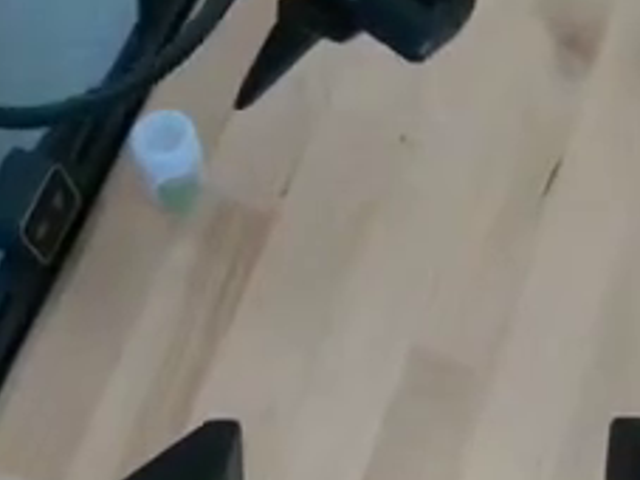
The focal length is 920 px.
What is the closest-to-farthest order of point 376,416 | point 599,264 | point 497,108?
point 376,416 → point 599,264 → point 497,108

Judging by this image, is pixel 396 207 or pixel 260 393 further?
pixel 396 207

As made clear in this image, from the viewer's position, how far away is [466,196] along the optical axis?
0.526m

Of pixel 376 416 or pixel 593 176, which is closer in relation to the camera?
pixel 376 416

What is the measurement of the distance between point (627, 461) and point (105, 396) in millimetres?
412

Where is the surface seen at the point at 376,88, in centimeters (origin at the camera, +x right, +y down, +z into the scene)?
(3.4, -8.9, 55.0)

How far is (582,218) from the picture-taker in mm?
523

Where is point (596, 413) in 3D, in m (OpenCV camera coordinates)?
(0.148, 0.093, 0.482)

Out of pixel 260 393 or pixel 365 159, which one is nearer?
pixel 260 393

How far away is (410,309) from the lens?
500 millimetres

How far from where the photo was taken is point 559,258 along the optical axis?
514 millimetres

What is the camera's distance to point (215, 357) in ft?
1.602

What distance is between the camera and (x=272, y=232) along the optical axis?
20.29 inches

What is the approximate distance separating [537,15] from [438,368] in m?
0.235

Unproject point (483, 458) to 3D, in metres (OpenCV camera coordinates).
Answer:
(0.086, 0.115, 0.471)

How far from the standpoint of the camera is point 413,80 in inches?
21.76

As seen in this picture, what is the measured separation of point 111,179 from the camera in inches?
20.70

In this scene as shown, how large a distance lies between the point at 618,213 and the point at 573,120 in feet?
0.207

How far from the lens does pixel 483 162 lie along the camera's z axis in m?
0.534

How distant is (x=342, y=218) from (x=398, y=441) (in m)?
0.129

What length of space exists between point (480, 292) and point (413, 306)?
39mm

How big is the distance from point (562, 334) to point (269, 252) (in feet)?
0.551

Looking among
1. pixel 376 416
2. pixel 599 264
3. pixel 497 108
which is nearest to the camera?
pixel 376 416
